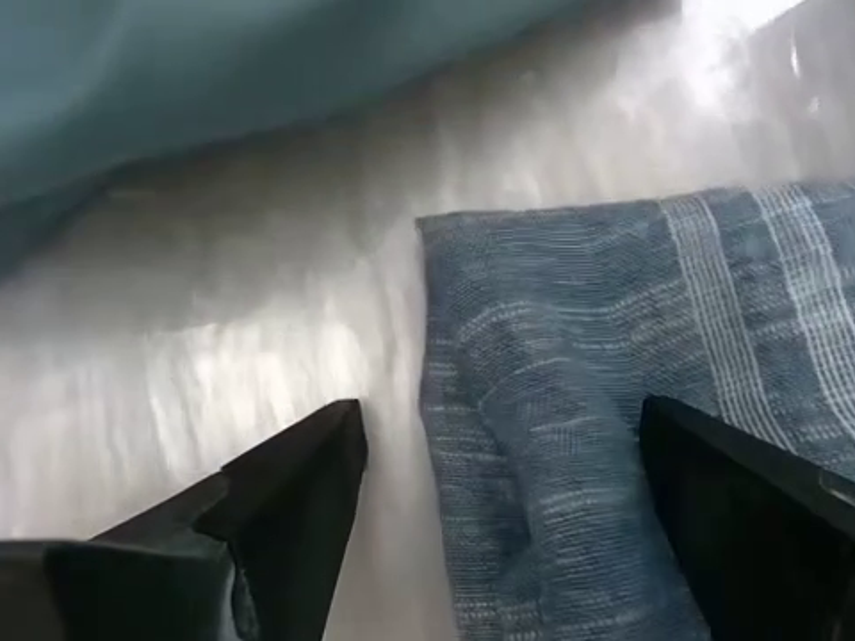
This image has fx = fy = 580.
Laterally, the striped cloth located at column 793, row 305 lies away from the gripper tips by 5.3 cm right.
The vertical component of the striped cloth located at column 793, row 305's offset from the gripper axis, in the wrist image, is 2.4 cm up.
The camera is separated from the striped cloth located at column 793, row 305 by 10.3 cm.
